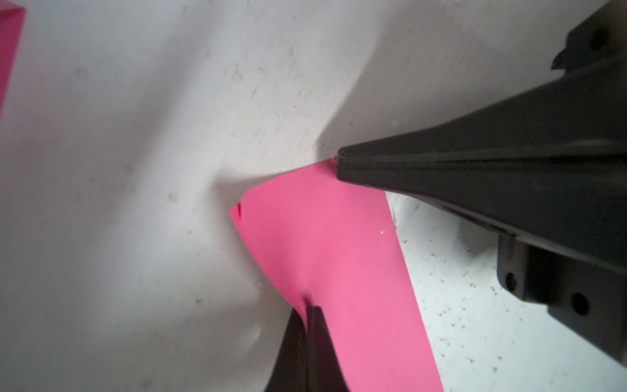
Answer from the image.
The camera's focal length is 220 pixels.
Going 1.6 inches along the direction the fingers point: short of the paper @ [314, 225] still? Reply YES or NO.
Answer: NO
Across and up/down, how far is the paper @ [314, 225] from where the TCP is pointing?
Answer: 0.1 inches right, 1.3 inches up
